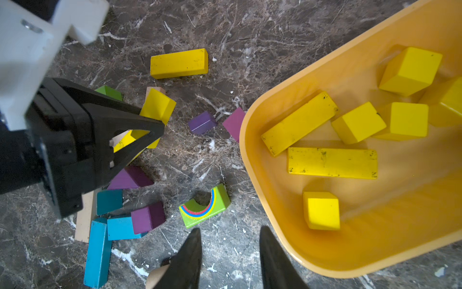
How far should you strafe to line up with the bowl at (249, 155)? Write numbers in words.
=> two centimetres to the right
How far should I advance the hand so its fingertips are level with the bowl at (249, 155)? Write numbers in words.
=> eight centimetres
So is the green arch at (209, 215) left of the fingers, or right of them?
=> left
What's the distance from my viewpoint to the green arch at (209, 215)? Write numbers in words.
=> twenty centimetres
